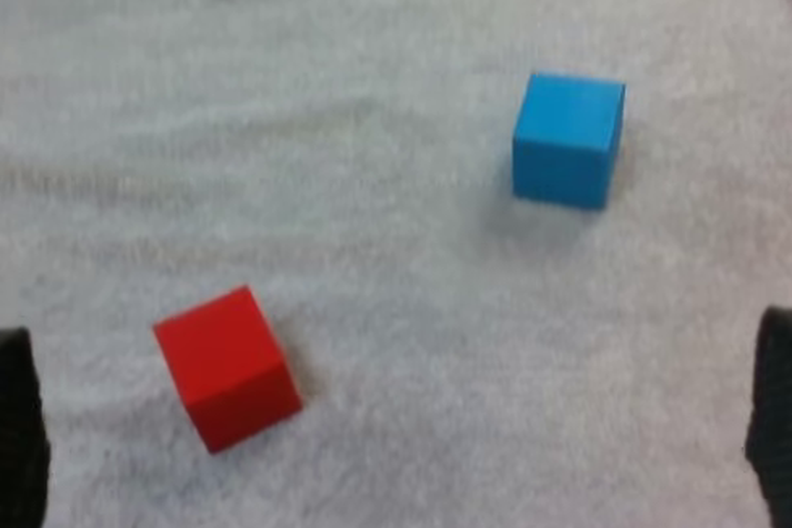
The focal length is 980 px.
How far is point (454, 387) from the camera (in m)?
0.375
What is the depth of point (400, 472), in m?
0.356
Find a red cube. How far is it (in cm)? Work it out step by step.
Location: (227, 368)
Edge pixels: (201, 305), (257, 433)
Apparent size = √((257 − 201)² + (433 − 305)²) = 140 px
True size ≈ 5.2 cm
Distance from the camera = focal length × true size / apparent size = 980 × 5.2 / 140 = 36.4 cm
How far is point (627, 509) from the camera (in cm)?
33.8
